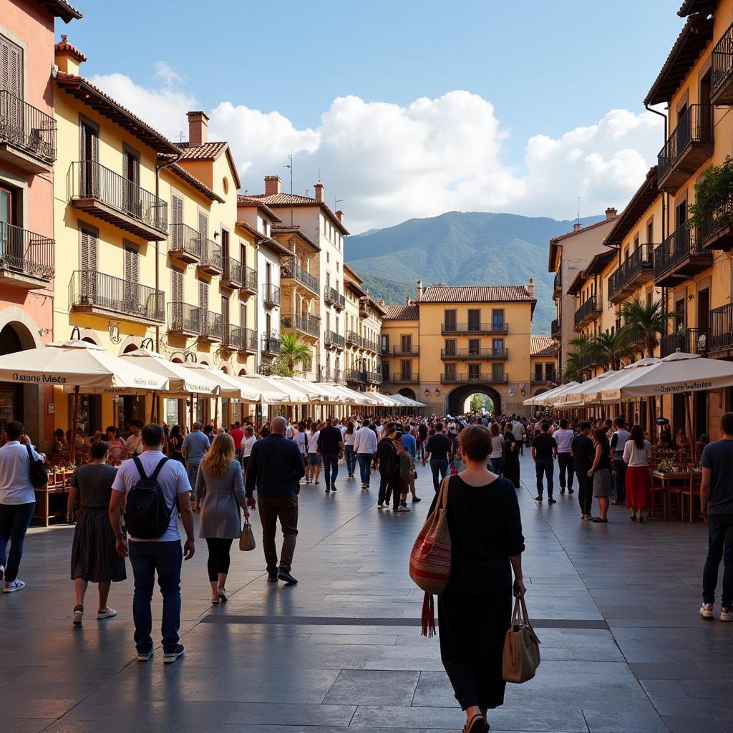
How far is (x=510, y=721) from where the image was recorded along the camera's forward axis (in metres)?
5.30

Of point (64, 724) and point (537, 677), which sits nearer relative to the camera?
point (64, 724)

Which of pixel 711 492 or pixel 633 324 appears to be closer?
pixel 711 492

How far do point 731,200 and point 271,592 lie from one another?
12014 mm

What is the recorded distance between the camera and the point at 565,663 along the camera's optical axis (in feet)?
21.3

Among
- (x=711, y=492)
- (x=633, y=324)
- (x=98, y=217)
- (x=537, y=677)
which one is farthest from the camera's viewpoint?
(x=633, y=324)

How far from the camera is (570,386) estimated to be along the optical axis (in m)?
33.5

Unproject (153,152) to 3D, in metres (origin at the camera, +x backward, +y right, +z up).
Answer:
(-28.55, -6.64, 6.66)

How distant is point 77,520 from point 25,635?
41.4 inches

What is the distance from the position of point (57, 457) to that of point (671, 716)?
14.5m

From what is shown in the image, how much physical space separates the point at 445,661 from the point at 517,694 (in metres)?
1.21

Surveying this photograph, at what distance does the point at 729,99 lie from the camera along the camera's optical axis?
19.1 metres

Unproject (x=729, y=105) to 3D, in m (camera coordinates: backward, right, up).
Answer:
(-19.94, 7.91, 5.68)

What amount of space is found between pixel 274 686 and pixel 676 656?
294 cm

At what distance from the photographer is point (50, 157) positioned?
67.0ft

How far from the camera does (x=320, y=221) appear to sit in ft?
187

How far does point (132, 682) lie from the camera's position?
6.08 metres

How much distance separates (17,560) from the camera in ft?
31.0

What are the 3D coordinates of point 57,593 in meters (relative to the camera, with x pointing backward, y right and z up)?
(-9.22, -3.11, -2.29)

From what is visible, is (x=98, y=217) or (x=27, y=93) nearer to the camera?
(x=27, y=93)

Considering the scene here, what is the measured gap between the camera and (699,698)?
221 inches

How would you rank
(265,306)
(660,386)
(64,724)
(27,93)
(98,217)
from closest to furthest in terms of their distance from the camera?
(64,724) < (660,386) < (27,93) < (98,217) < (265,306)

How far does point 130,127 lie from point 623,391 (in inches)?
652
